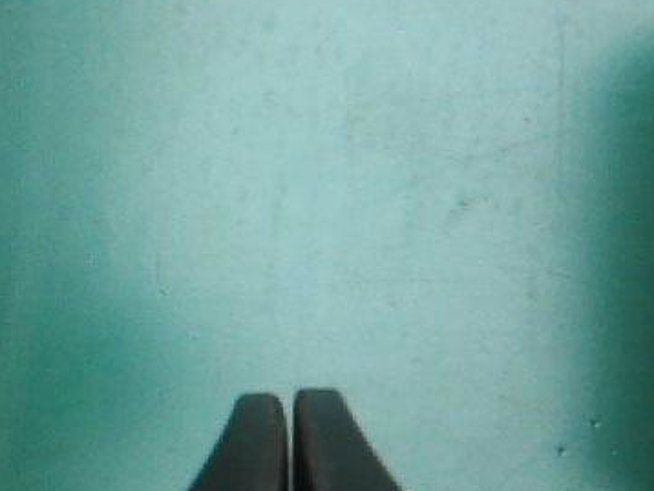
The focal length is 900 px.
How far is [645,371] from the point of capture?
283 mm

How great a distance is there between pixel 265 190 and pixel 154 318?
0.046 meters

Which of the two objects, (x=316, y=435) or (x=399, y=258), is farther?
(x=399, y=258)

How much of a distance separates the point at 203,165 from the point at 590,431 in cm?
14.0

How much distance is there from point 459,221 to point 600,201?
0.152 ft

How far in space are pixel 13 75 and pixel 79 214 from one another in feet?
0.129

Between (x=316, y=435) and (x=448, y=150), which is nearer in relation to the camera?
(x=316, y=435)

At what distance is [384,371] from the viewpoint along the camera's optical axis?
258mm

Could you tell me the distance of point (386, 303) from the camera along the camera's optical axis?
0.845 ft

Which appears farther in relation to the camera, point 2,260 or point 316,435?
point 2,260

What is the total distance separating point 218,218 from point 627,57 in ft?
0.445

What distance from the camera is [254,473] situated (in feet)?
0.307

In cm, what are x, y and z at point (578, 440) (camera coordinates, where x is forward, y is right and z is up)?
(27.6, 7.4, -5.8)

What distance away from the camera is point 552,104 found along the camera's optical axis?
0.273 meters

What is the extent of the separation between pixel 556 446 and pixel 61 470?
14.2cm

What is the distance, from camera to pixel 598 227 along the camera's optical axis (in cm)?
27.8

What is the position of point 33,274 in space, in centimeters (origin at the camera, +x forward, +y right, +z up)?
(23.0, -7.5, -0.8)

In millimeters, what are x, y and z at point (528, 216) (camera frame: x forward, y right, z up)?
(271, 60, 9)

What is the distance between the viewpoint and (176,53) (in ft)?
0.787

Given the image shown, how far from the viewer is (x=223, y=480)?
0.092 m

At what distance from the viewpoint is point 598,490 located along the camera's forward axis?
278 millimetres
